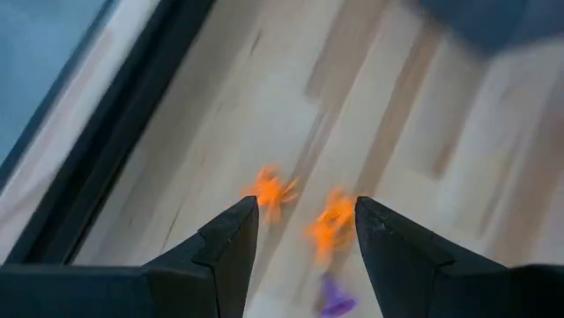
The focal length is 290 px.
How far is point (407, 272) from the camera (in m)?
0.070
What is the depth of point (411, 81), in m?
0.190
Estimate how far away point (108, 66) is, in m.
0.138
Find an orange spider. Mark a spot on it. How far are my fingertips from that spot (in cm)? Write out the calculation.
Where the fingertips would meet: at (310, 211), depth ≈ 11.0 cm
Orange spider: at (330, 230), depth ≈ 17.5 cm
Forward = object depth - fingertip depth = 17.5 - 11.0 = 6.5 cm
Right of the fingertips ≈ 1.8 cm
Down from the fingertips ≈ 2.3 cm
Total distance = √(forward² + right² + down²) = √(6.5² + 1.8² + 2.3²) = 7.1 cm
